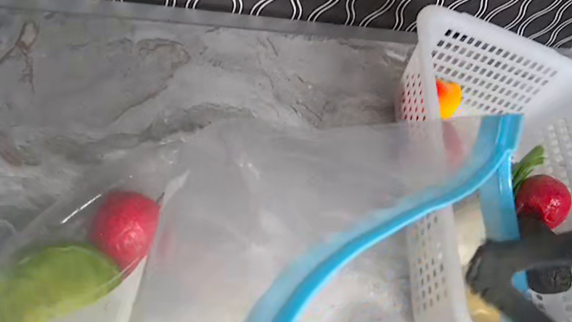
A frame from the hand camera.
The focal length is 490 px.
Let's figure out how wide the big red fruit located at 129,213 is.
A. 9.9 cm
B. 7.1 cm
C. 5.0 cm
C.
Find the depth of the white perforated basket located at 512,73.
A. 59.0 cm
B. 93.4 cm
A.
What is the distance between the camera and the big red fruit located at 129,213?
A. 168.5 cm
B. 64.5 cm
C. 39.9 cm
D. 104.2 cm
C.
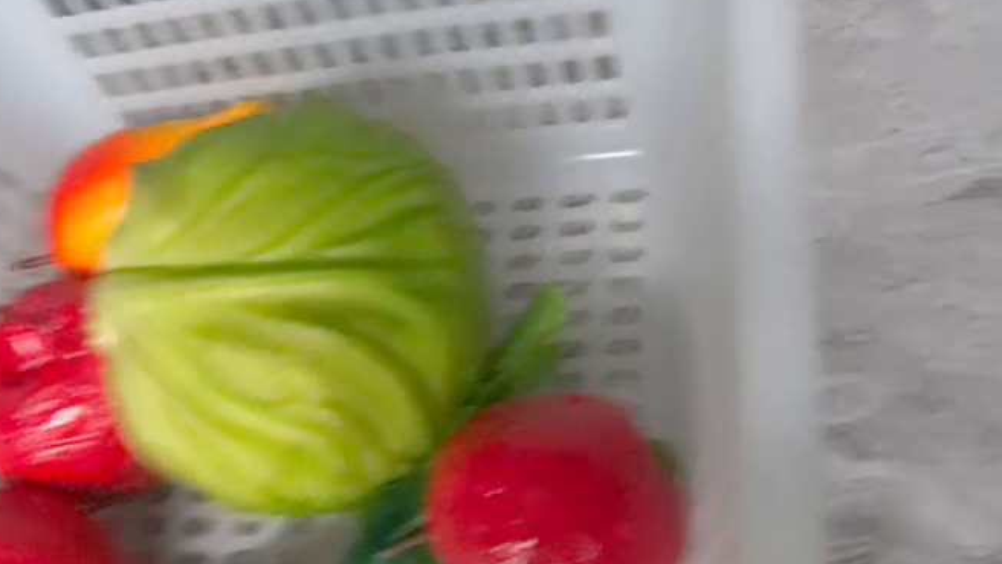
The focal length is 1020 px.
Let's figure out how wide the cabbage located at 286,297 is.
A. 39.1 cm
B. 18.5 cm
C. 8.8 cm
C.
Find the depth of the red fruit located at 550,502.
A. 31.7 cm
B. 45.5 cm
C. 65.2 cm
D. 22.1 cm
D.
What is the distance between the camera and the cabbage located at 286,297?
A. 23.2 cm
B. 15.9 cm
A.
